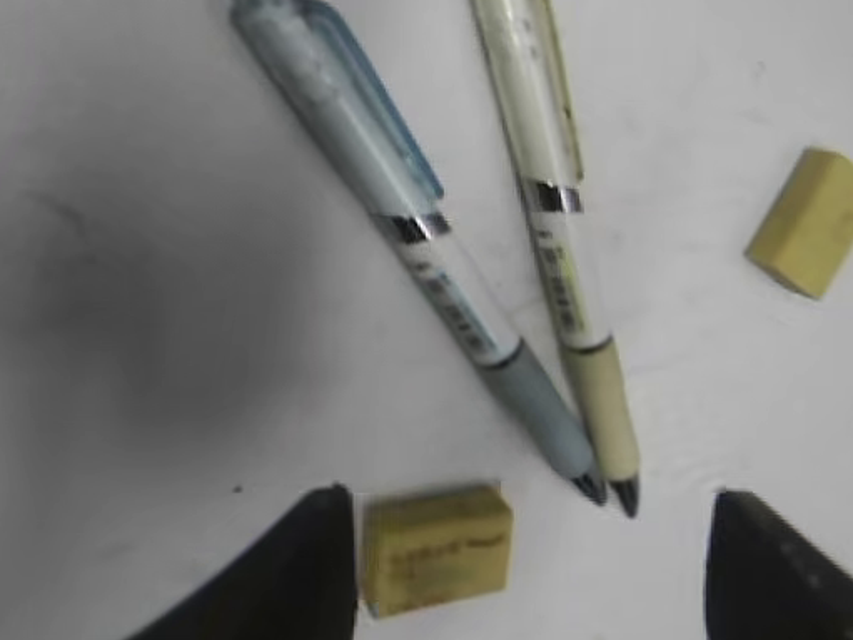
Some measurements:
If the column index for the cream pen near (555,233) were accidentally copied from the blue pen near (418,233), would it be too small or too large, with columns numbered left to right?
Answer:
too small
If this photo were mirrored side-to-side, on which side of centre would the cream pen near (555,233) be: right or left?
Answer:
left
